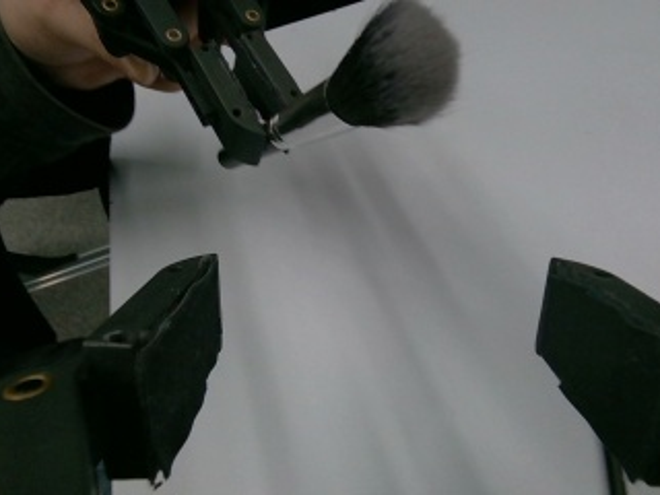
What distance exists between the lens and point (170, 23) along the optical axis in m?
0.157

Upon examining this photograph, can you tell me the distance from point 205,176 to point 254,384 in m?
0.181

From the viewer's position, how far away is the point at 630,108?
11.93 inches

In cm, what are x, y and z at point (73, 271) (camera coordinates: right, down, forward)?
(-71.5, 6.6, 125.2)

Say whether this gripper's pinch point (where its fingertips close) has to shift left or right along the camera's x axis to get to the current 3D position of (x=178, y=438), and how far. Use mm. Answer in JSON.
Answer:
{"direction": "left", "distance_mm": 36}

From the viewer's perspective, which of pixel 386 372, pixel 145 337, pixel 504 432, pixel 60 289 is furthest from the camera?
pixel 60 289

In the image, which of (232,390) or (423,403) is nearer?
(423,403)

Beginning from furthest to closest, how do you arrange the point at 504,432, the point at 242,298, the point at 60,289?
the point at 60,289, the point at 242,298, the point at 504,432

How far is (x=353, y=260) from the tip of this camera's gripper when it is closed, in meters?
0.151

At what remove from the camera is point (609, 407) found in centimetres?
7.8

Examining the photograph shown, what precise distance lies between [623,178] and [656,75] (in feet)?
0.391

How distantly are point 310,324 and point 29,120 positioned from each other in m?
0.189

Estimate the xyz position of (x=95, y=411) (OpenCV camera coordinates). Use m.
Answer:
(-0.034, 0.024, 0.065)

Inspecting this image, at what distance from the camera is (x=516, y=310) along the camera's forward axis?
0.222m

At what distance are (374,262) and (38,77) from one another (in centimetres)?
20.5

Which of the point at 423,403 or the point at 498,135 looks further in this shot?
the point at 498,135

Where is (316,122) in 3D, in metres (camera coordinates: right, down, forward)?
(-0.004, -0.040, 0.142)

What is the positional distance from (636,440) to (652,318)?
2.0 cm

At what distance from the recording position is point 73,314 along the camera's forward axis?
1.158 metres

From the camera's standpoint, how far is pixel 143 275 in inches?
11.32

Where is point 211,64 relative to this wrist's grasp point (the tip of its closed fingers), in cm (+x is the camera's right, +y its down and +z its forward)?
(-5.2, -7.1, 4.6)

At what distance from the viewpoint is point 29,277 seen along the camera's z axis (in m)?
1.268

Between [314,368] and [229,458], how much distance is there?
0.056 meters

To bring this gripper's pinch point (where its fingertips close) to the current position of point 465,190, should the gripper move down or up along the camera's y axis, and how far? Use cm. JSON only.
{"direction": "up", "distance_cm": 4.2}

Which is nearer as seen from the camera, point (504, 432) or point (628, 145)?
point (504, 432)

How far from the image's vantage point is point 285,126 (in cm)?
15.8

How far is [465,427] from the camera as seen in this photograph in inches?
7.52
